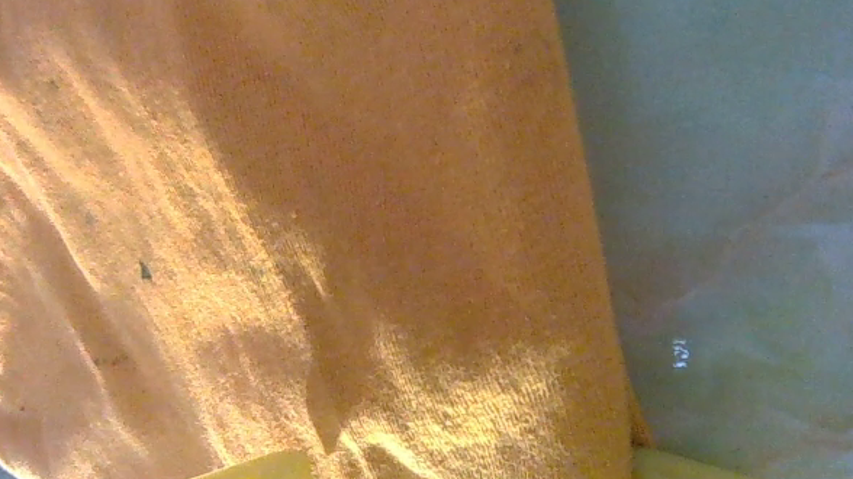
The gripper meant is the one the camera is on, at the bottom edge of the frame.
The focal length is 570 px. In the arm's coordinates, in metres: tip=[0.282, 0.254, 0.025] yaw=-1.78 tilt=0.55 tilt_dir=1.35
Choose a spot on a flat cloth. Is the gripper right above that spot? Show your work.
Flat cloth: at (344, 193)
Spot straight below the gripper: (458, 473)
Offset right in the picture ~ -0.019 m
Offset up in the picture ~ 0.045 m
Picture right, in the arm's axes = (cos(yaw), sin(yaw)) = (cos(-1.78), sin(-1.78)) = (-0.208, -0.978)
Picture up, in the arm's axes = (-sin(yaw), cos(yaw)) = (0.978, -0.208)
Move = offset right * picture right + offset up * picture up = -0.019 * (-0.208, -0.978) + 0.045 * (0.978, -0.208) = (0.048, 0.009) m
New position = tip + move = (0.282, 0.254) + (0.048, 0.009) = (0.330, 0.263) m
Length of the move = sqrt(0.048**2 + 0.009**2) = 0.049 m
Lined up (within 0.02 m)? 0.049 >= 0.02, so no
